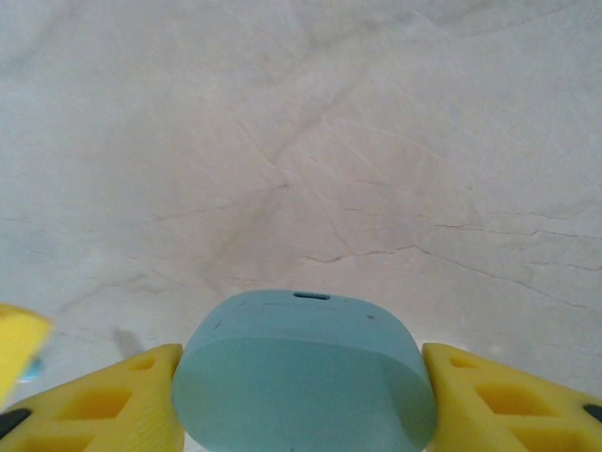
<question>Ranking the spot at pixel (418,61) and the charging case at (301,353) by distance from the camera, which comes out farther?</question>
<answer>The spot at pixel (418,61) lies farther out.</answer>
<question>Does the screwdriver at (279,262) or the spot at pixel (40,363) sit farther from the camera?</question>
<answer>I don't see any screwdriver in this image.</answer>
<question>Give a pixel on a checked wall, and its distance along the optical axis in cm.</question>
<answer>This photo doesn't show any checked wall.</answer>
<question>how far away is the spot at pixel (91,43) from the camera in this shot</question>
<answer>Looks like 24.6 cm.</answer>
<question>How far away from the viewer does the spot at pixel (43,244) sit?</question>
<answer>Depth: 29.5 cm.</answer>
